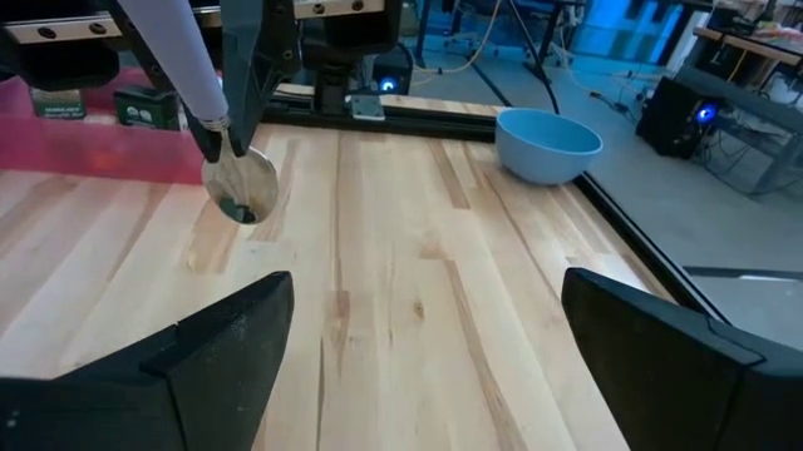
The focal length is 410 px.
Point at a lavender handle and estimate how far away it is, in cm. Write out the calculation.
Pixel: (198, 87)
Opposite edges: (161, 65), (201, 39)
Span in pixels = √((201 − 161)² + (65 − 39)²) = 48 px
True span ≈ 1.5 cm
Depth = focal length × true span ÷ span in pixels = 410 × 1.5 ÷ 48 = 12.8 cm
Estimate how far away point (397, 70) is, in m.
2.397
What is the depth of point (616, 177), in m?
2.676
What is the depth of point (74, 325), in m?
0.299
